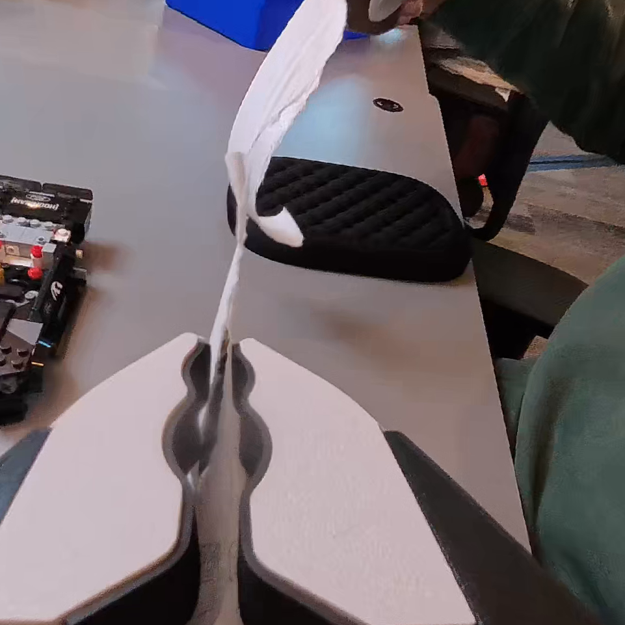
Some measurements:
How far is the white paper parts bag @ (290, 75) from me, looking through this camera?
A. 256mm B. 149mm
A
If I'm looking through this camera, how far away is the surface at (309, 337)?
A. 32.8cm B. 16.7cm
A
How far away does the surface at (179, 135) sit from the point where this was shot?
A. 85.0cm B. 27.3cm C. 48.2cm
C
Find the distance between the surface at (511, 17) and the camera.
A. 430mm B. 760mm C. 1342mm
A
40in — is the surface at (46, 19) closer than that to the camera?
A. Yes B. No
A
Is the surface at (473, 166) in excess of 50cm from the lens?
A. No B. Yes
B
